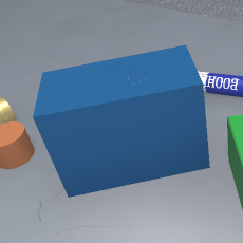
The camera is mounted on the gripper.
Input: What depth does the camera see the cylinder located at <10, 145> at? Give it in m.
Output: 0.245
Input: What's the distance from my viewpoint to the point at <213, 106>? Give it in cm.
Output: 26.4
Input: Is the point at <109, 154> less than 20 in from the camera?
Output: Yes.
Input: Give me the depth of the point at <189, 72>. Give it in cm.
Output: 19.2
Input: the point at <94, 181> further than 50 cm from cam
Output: No.
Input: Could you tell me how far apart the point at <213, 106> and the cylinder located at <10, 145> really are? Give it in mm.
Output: 140
